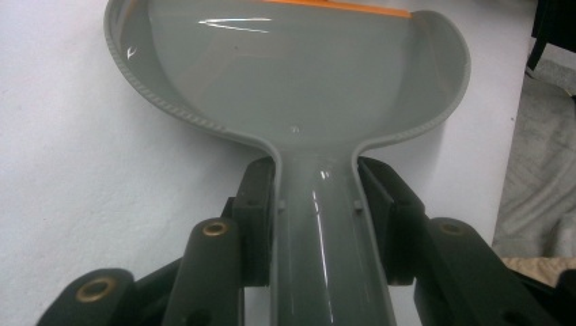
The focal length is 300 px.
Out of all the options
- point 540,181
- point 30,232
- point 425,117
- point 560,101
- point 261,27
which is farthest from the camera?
point 560,101

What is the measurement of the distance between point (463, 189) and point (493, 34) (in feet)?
0.488

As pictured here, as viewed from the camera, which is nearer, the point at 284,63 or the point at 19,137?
the point at 19,137

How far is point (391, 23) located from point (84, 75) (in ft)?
0.620

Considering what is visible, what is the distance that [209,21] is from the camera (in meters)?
0.190

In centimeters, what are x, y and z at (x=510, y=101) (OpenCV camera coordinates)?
(14.5, -4.1, 19.1)

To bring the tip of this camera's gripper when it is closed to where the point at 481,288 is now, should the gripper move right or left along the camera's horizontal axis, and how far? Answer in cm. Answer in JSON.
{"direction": "right", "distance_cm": 2.5}

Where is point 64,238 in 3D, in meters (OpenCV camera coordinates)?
(-0.089, 0.030, 0.117)

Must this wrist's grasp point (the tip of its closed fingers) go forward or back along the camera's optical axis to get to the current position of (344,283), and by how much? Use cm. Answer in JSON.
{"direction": "back", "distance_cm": 3.9}

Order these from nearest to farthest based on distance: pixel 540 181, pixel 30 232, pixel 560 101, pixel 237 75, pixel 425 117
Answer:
pixel 30 232
pixel 425 117
pixel 237 75
pixel 540 181
pixel 560 101

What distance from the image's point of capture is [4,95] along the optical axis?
142mm

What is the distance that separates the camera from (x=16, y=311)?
0.335ft

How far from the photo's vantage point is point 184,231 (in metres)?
0.123

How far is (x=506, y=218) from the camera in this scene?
1.054ft

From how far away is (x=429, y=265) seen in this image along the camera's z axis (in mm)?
65

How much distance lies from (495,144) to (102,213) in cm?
20.8

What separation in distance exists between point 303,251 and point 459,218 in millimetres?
103

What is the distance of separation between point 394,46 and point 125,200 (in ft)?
0.583

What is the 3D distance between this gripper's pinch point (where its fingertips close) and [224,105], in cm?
7.2

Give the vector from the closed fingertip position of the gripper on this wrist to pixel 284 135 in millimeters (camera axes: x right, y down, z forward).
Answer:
(-11, -21, 34)

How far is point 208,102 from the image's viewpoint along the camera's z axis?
15.6 centimetres

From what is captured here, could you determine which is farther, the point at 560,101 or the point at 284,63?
the point at 560,101

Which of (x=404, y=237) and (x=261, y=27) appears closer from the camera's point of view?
(x=404, y=237)

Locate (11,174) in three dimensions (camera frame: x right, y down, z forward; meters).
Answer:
(-0.119, 0.005, 0.126)

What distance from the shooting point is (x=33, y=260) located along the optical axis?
0.111 meters

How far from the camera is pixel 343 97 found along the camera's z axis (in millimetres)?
170

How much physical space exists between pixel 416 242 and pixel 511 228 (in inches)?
12.50
